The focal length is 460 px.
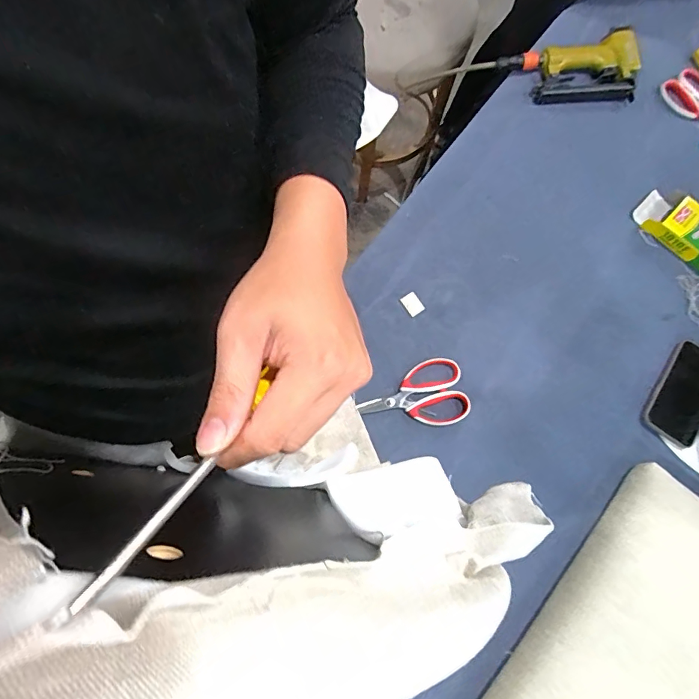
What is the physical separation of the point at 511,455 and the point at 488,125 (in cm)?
60.6

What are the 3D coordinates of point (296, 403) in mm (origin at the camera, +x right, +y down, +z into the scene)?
(-26, 27, 227)

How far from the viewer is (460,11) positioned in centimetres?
112.1

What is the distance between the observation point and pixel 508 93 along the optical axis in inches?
33.71

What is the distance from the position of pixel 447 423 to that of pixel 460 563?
36.2cm

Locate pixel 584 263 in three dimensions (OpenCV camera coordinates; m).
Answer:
(0.405, -0.148, 0.791)

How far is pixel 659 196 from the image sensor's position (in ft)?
2.700

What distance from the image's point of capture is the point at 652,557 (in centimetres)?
57.1

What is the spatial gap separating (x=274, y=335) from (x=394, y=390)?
469 millimetres

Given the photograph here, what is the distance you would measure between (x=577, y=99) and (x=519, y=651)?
0.910m

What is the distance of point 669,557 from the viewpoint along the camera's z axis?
0.567 meters

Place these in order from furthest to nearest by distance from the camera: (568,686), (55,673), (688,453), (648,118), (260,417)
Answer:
(648,118) > (688,453) > (568,686) > (260,417) > (55,673)

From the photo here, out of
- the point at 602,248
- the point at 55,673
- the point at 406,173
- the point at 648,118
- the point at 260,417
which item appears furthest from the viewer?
the point at 406,173

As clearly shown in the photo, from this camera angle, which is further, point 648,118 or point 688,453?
point 648,118

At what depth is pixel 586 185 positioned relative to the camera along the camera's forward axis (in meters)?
0.846

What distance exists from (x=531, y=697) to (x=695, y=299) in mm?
635

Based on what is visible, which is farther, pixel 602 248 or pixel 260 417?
pixel 602 248

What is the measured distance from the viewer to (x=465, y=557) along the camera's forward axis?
331 mm

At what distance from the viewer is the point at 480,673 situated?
0.601m

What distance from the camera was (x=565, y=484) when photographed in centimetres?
64.7

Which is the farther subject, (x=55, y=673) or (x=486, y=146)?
(x=486, y=146)

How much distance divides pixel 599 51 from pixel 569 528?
2.770 feet

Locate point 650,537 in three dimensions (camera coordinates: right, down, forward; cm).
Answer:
(38.4, 24.0, 58.5)
